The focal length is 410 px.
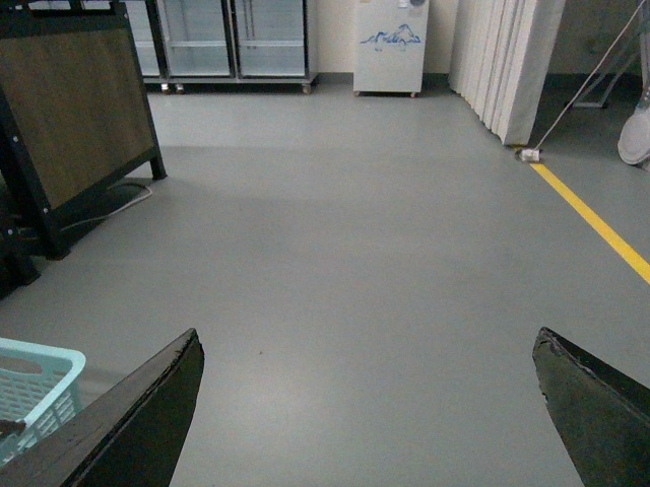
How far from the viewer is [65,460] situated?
6.2cm

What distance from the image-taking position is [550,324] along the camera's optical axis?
3.061 feet

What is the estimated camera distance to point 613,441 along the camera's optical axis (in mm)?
73

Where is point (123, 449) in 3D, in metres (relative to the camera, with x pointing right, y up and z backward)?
(-0.036, -0.036, -0.071)

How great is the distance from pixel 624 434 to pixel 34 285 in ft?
4.270

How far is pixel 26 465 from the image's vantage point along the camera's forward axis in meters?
0.061

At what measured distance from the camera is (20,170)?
1.026m

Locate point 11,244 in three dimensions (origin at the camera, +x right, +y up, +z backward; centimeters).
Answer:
(-80.6, 1.2, -102.8)

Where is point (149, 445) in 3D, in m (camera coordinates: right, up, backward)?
(-0.034, -0.038, -0.078)

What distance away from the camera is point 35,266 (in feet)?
3.752

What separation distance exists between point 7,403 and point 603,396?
0.822 meters

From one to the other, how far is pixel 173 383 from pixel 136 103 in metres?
1.643

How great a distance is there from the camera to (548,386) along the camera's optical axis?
92 millimetres

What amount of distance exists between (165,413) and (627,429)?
0.087m

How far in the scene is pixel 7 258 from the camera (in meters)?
1.031

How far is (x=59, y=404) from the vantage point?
21.20 inches
